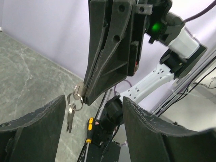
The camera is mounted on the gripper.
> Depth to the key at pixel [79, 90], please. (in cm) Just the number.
16.0
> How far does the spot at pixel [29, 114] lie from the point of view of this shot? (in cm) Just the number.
9.4
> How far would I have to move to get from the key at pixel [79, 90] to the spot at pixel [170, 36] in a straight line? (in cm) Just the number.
22.2
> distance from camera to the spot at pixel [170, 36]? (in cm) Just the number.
29.0
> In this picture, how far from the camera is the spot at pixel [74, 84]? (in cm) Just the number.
70.9
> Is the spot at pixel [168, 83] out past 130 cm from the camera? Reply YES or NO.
NO
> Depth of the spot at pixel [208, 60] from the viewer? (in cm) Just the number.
64.8
